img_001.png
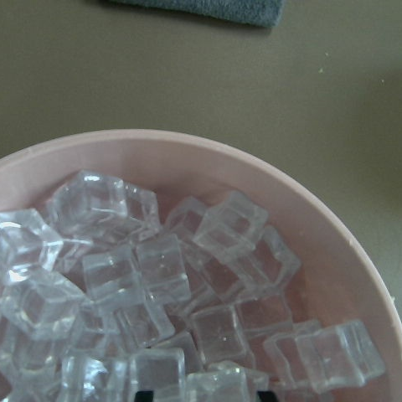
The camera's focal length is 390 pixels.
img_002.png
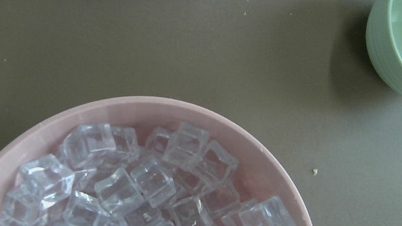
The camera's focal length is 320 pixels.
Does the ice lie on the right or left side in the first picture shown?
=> Right
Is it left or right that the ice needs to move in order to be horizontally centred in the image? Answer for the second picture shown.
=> Right
